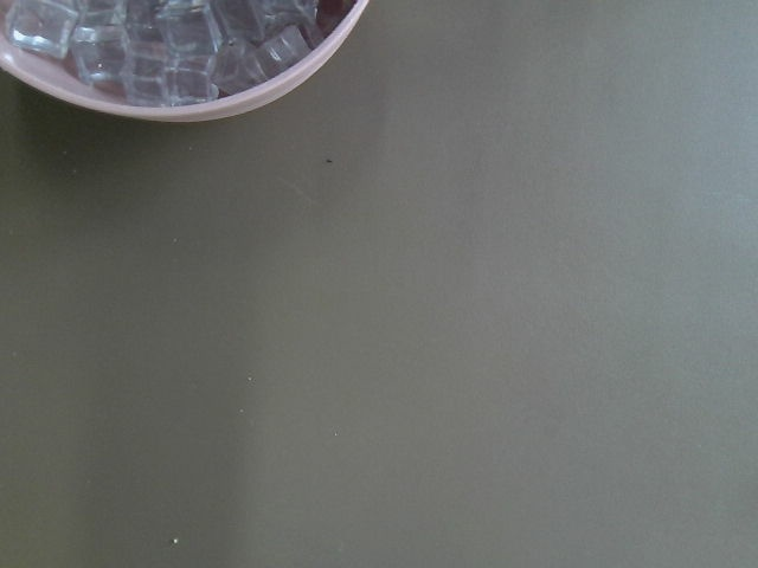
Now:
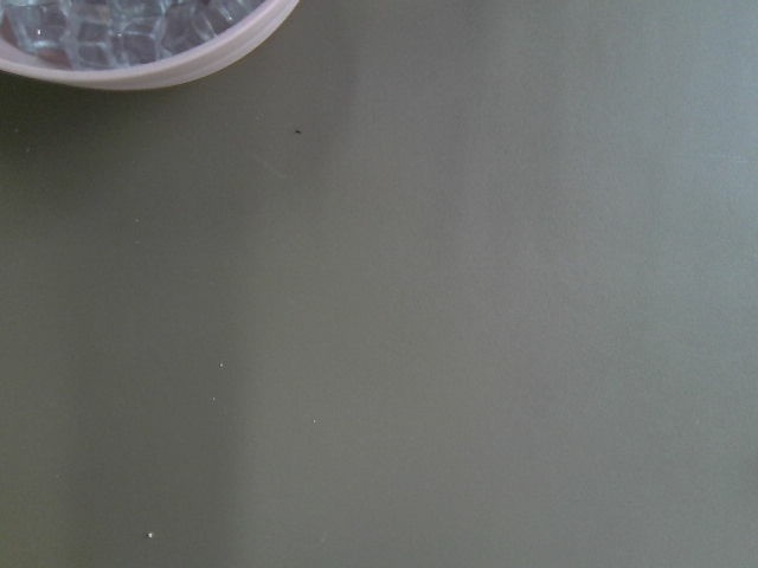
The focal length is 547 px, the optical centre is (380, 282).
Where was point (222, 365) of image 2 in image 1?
[249, 378]
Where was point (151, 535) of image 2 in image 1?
[176, 541]
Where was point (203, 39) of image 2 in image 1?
[251, 78]
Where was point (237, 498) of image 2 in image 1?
[259, 507]
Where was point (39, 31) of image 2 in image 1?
[100, 64]
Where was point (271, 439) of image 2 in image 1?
[294, 451]
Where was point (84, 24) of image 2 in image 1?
[139, 59]
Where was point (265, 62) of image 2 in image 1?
[301, 95]
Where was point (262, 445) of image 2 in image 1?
[285, 456]
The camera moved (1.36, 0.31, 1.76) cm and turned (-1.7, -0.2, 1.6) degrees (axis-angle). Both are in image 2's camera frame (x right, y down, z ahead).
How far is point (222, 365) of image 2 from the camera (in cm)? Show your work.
Same point in image 1: (249, 378)
Lens distortion: small
Corrected for the turn = (249, 378) rotated by (1.7, 0.2, -1.6) degrees = (254, 365)
Parallax in x = 254 − 222 = 32 px
Pixels from centre = 254 − 380 = -126 px
Depth = (focal length × move right − pixels from centre × move ahead) ÷ parallax = (547 × 1.36 − (-126) × 1.76) ÷ 32 = (743.92 − (-221.76)) ÷ 32 = 965.68 ÷ 32 = 30.2 cm
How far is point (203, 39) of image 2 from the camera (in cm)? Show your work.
Same point in image 1: (251, 78)
Lens distortion: small
Corrected for the turn = (251, 78) rotated by (1.7, 0.2, -1.6) degrees = (246, 63)
Parallax in x = 246 − 203 = 43 px
Pixels from centre = 246 − 380 = -134 px
Depth = (focal length × move right − pixels from centre × move ahead) ÷ parallax = (547 × 1.36 − (-134) × 1.76) ÷ 43 = (743.92 − (-235.84)) ÷ 43 = 979.76 ÷ 43 = 22.8 cm
